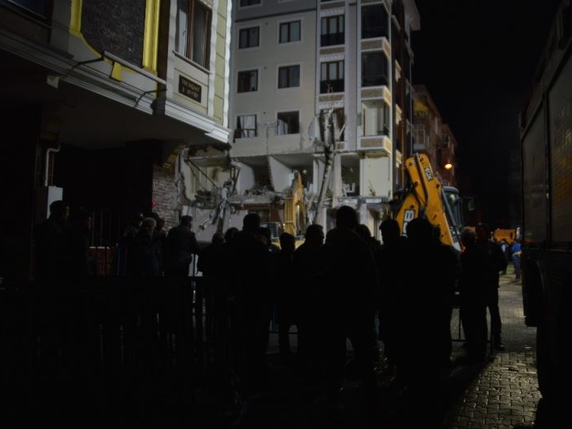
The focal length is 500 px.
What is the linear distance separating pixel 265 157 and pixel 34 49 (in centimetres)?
2429

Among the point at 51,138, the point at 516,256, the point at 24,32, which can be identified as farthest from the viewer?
the point at 516,256

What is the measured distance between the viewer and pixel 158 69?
39.2 ft

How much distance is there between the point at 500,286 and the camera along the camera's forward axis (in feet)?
63.0

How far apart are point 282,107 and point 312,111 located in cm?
205

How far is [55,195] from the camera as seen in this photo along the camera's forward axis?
1030 centimetres

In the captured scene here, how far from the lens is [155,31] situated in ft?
39.2

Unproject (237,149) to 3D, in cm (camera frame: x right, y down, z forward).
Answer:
(-314, -429, 3293)

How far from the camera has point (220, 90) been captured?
1432cm

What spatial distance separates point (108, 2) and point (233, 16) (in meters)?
25.0

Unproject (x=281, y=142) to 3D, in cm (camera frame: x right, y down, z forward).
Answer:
(-28, -455, 3177)

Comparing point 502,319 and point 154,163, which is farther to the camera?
point 154,163

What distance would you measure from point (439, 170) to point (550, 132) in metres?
48.9

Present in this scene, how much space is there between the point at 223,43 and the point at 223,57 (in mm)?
458

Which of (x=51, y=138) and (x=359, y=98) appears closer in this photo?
(x=51, y=138)

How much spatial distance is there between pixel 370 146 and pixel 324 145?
9.13 feet

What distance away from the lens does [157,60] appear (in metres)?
12.0

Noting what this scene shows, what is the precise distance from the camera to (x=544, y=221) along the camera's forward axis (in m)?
5.04

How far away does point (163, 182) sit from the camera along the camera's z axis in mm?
13814

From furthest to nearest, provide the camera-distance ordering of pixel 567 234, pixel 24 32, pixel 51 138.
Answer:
pixel 51 138, pixel 24 32, pixel 567 234

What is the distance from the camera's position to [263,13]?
110 feet

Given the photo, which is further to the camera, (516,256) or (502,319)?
(516,256)

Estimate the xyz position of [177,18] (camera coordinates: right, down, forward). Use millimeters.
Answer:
(-2718, -4914, 12615)
